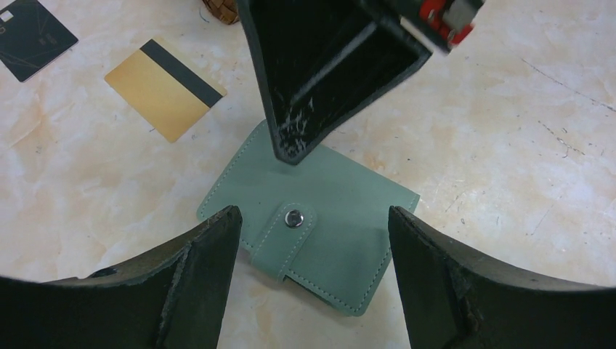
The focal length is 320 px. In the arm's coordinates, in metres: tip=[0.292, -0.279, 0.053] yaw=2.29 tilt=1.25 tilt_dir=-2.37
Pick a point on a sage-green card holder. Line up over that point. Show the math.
Sage-green card holder: at (315, 203)
Going straight down, the gripper lands at: (318, 224)
Gap right in the picture: about -0.002 m
Gap up in the picture: about 0.011 m
Picture right, in the arm's axes = (cos(yaw), sin(yaw)) = (cos(2.29), sin(2.29)) = (-0.659, 0.752)
Picture up, in the arm's axes = (-sin(yaw), cos(yaw)) = (-0.752, -0.659)
Move = gap right * picture right + gap up * picture up = -0.002 * (-0.659, 0.752) + 0.011 * (-0.752, -0.659) = (-0.007, -0.009) m
New position = tip + move = (0.292, -0.279) + (-0.007, -0.009) = (0.285, -0.288) m
Length of the move = sqrt((-0.007)^2 + (-0.009)^2) = 0.011 m
Lined up already (within 0.02 m)? 0.011 < 0.02, so yes
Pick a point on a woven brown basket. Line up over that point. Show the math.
Woven brown basket: at (227, 14)
Going straight down, the gripper lands at: (318, 224)
Gap right in the picture: about -0.070 m
Gap up in the picture: about 0.164 m
Picture right, in the arm's axes = (cos(yaw), sin(yaw)) = (cos(2.29), sin(2.29)) = (-0.659, 0.752)
Picture up, in the arm's axes = (-sin(yaw), cos(yaw)) = (-0.752, -0.659)
Move = gap right * picture right + gap up * picture up = -0.070 * (-0.659, 0.752) + 0.164 * (-0.752, -0.659) = (-0.077, -0.161) m
New position = tip + move = (0.292, -0.279) + (-0.077, -0.161) = (0.215, -0.440) m
Length of the move = sqrt((-0.077)^2 + (-0.161)^2) = 0.178 m
Lined up already (within 0.02 m)? 0.178 >= 0.02, so no
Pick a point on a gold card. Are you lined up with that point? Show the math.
Gold card: at (165, 87)
Going straight down, the gripper lands at: (318, 224)
Gap right in the picture: about -0.115 m
Gap up in the picture: about 0.106 m
Picture right, in the arm's axes = (cos(yaw), sin(yaw)) = (cos(2.29), sin(2.29)) = (-0.659, 0.752)
Picture up, in the arm's axes = (-sin(yaw), cos(yaw)) = (-0.752, -0.659)
Move = gap right * picture right + gap up * picture up = -0.115 * (-0.659, 0.752) + 0.106 * (-0.752, -0.659) = (-0.004, -0.156) m
New position = tip + move = (0.292, -0.279) + (-0.004, -0.156) = (0.288, -0.435) m
Length of the move = sqrt((-0.004)^2 + (-0.156)^2) = 0.156 m
Lined up (within 0.02 m)? 0.156 >= 0.02, so no
